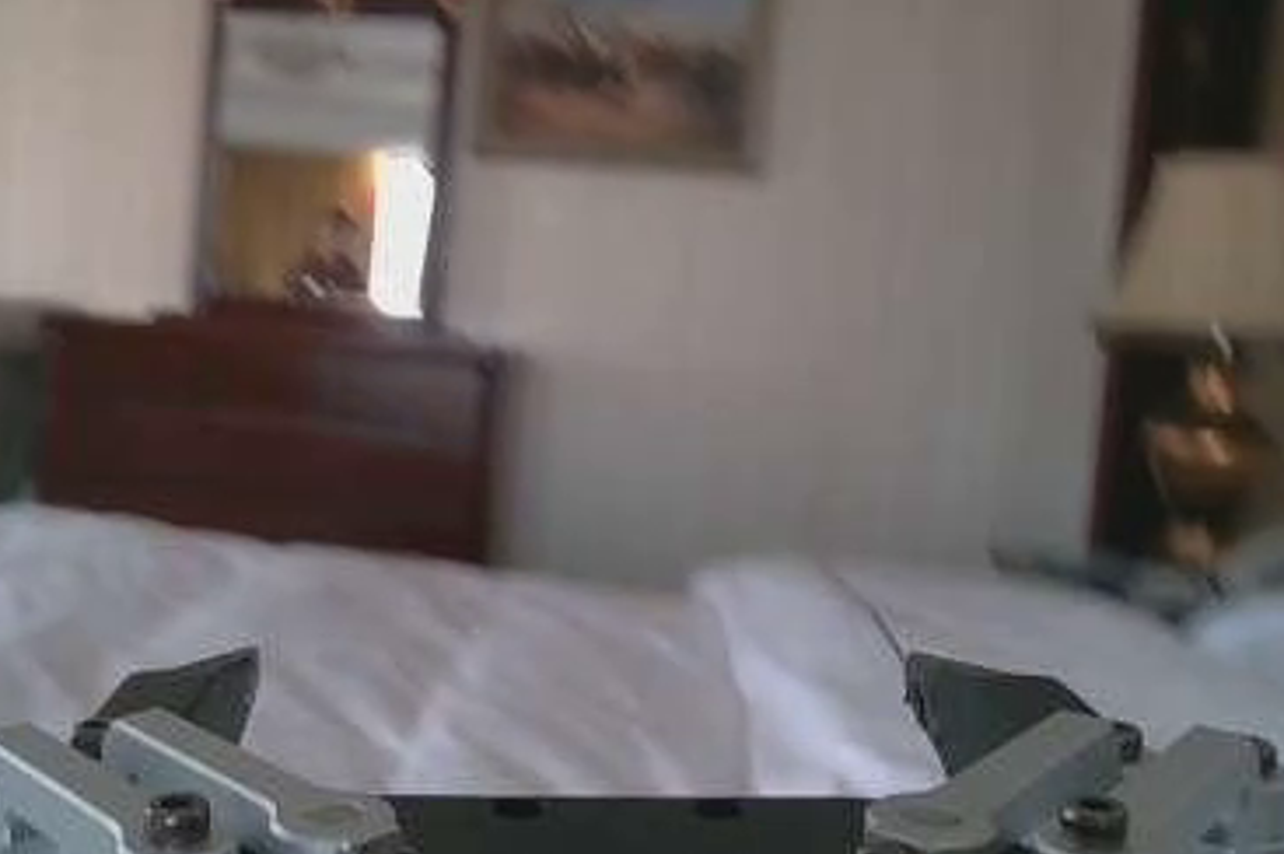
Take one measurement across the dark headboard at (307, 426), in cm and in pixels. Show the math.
Real size ≈ 110.9 cm
Edge pixels: (49, 399), (495, 447)
Size in the image = sqrt((495 - 49)^2 + (447 - 399)^2) = 449 px
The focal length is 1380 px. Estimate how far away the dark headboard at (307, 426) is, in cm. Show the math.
Distance = focal length * real size / size in the image = 1380 * 110.9 / 449 = 340.9 cm
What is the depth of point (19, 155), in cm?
384.8
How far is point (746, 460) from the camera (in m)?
3.708
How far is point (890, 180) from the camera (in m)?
3.667
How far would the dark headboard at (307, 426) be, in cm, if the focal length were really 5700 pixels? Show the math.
Distance = focal length * real size / size in the image = 5700 * 110.9 / 449 = 1407.9 cm
